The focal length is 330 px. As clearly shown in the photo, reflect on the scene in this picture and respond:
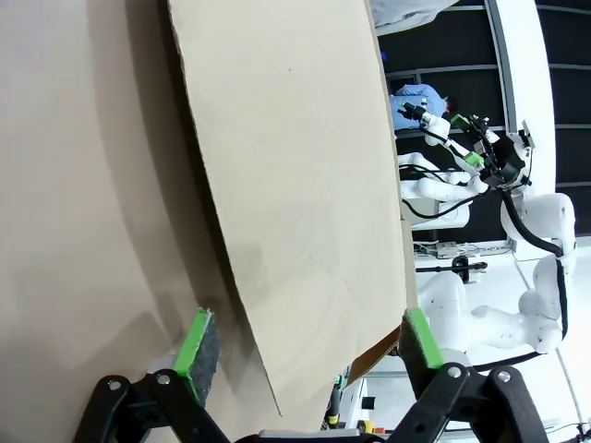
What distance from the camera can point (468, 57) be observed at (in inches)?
146.03

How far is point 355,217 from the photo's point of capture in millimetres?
194

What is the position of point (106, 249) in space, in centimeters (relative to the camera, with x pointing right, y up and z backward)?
(-7.4, -0.9, -11.6)

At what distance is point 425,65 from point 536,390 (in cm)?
422.2

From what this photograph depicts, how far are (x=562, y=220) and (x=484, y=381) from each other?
655 millimetres

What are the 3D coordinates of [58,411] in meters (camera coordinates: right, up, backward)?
(-0.082, -0.064, -0.082)

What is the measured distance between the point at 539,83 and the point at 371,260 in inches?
190.42

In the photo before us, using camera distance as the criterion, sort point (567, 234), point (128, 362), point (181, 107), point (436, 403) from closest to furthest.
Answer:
point (436, 403), point (128, 362), point (181, 107), point (567, 234)

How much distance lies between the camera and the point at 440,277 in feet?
2.868

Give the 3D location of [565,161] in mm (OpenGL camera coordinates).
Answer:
(3823, 928, -3552)

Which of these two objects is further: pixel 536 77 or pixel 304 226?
pixel 536 77

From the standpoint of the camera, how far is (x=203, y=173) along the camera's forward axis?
18.3 cm

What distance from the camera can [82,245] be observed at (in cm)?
10.5

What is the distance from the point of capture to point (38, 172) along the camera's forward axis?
0.288 ft

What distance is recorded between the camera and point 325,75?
16.6 cm

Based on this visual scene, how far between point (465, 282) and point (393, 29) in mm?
2102

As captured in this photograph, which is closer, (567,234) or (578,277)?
(567,234)

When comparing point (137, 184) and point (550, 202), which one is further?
point (550, 202)

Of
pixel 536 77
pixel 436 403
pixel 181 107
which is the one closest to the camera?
pixel 436 403

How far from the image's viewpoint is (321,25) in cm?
16.0

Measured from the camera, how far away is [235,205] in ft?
0.482

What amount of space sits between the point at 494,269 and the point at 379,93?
5.084m

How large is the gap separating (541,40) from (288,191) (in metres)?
4.985
